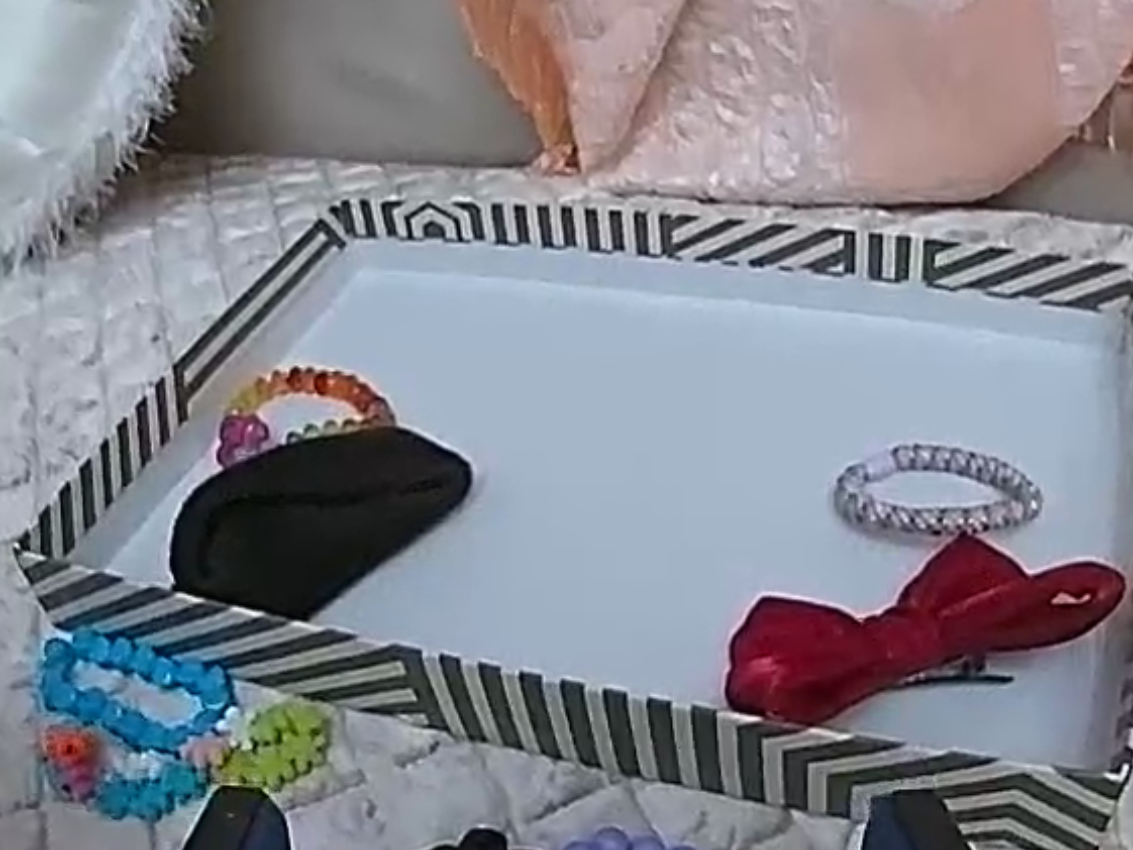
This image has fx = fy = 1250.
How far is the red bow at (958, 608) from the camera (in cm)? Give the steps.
Physical span ≈ 10.4 cm
Edge pixels: (723, 683), (1102, 563)
Span in pixels = √((1102 - 723)² + (683 - 563)²) = 398 px
Depth = focal length × physical span / span in pixels = 1250 × 10.4 / 398 = 32.7 cm
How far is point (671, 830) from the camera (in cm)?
30.7
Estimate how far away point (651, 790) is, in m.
0.32
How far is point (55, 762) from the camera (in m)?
0.34
